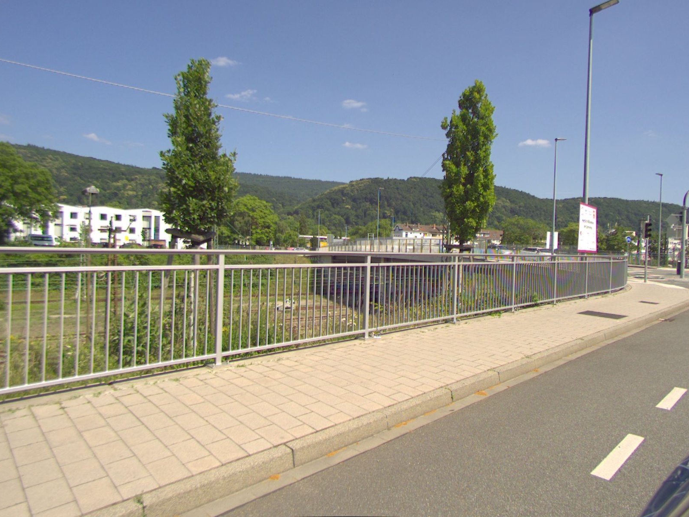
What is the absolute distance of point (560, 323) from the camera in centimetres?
824

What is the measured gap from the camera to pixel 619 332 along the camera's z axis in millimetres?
8172

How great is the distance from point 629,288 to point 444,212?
1036 cm

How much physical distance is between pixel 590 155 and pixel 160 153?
13428 millimetres

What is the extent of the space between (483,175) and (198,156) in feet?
22.7

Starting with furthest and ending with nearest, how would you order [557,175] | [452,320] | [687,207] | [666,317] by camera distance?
[557,175]
[687,207]
[666,317]
[452,320]

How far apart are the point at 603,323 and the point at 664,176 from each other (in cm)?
4496

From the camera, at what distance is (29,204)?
6605 centimetres

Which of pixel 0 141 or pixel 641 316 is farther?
pixel 0 141

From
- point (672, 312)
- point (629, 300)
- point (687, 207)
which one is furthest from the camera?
point (687, 207)

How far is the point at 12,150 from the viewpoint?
66423 mm

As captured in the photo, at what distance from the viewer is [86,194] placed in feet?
66.6

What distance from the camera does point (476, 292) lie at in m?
10.4

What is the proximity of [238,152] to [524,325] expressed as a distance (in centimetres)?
587

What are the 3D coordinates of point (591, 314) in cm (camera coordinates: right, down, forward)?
(561, 122, 968)

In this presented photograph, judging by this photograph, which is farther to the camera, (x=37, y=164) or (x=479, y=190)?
(x=37, y=164)

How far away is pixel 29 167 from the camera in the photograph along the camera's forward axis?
67.1 m

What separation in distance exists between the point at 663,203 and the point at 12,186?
84.5 m

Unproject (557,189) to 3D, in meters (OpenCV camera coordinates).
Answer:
(15.43, -4.80, 30.75)

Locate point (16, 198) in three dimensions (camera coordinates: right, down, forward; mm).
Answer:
(-51162, -8944, 67038)

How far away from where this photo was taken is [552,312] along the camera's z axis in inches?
381

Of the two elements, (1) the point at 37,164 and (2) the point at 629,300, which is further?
(1) the point at 37,164

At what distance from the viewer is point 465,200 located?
427 inches
